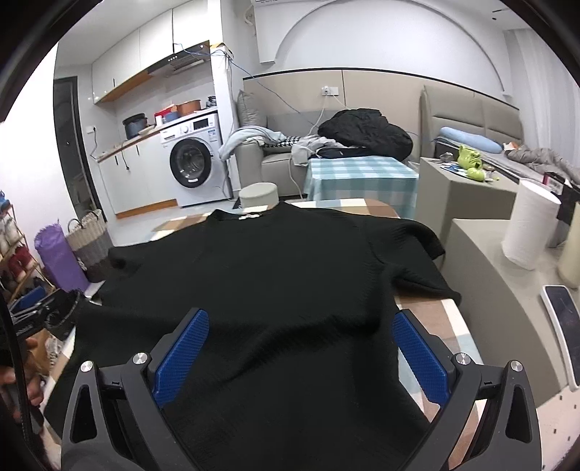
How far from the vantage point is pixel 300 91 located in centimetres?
207.1

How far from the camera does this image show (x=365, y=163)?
4.526 feet

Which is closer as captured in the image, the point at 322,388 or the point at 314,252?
the point at 322,388

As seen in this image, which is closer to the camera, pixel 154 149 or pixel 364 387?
pixel 364 387

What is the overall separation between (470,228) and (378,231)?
0.643 feet

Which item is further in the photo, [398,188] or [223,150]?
[223,150]

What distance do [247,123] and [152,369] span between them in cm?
221.2

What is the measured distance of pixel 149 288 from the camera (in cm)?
35.7

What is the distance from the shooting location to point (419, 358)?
81mm

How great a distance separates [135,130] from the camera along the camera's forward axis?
180.4 centimetres

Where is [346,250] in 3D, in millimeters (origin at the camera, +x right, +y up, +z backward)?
(87, -4, -400)

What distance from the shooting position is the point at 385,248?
0.39 metres

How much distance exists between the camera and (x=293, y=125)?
2260 mm

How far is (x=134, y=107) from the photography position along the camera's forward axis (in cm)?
193.4

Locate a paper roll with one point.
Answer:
(529, 232)

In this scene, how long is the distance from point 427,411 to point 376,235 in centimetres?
33.7

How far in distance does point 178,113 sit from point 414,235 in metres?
2.50

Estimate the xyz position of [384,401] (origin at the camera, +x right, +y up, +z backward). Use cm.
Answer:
(8.5, -15.0, -16.9)
